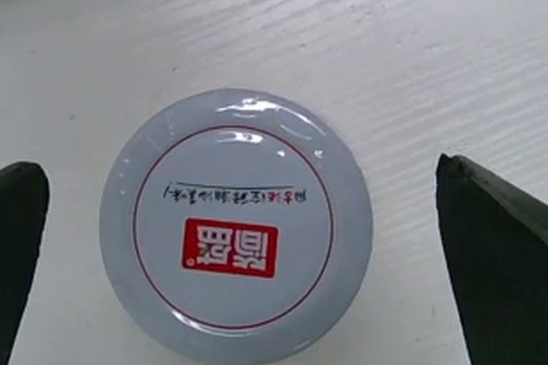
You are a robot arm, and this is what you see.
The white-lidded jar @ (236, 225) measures 60 mm across.
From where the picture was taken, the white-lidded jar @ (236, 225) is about 152 mm away.
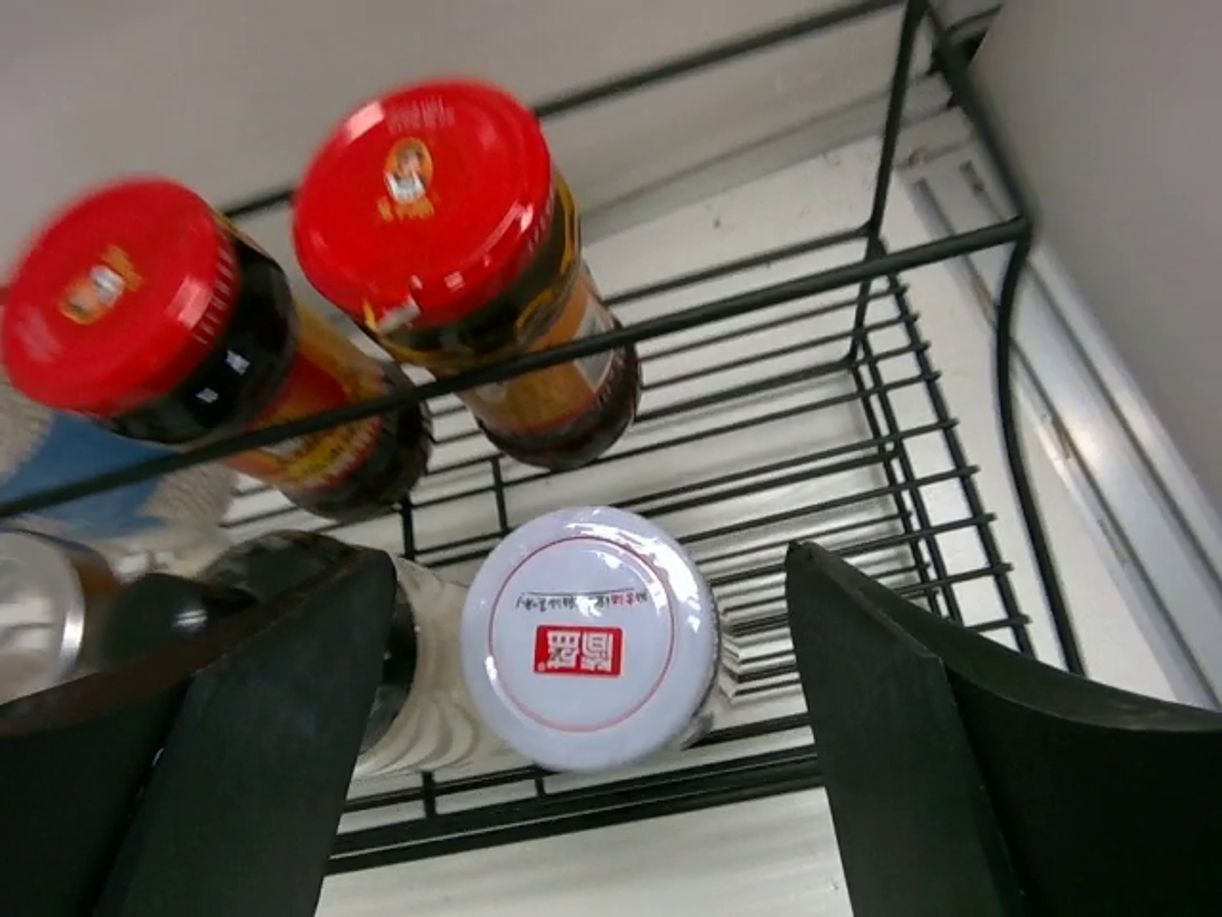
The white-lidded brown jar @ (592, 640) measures 61 mm across.
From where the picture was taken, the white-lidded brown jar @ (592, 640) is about 172 mm away.
